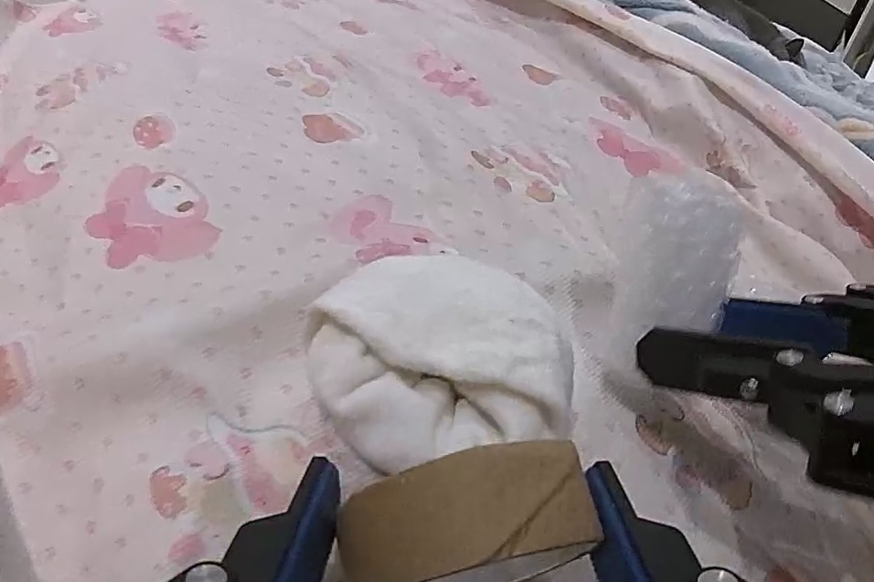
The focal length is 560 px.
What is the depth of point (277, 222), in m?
0.201
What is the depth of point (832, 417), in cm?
9.4
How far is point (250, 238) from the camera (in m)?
0.193
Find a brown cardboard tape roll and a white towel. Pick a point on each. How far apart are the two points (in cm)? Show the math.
Brown cardboard tape roll: pixel (486, 517), depth ~ 9.1 cm
White towel: pixel (430, 356), depth ~ 13.2 cm
Offset across the image ~ 2.8 cm
Depth offset = 13.2 - 9.1 = 4.1 cm
Total distance = sqrt(offset across the image**2 + depth offset**2) = sqrt(2.8**2 + 4.1**2) = 5.0 cm
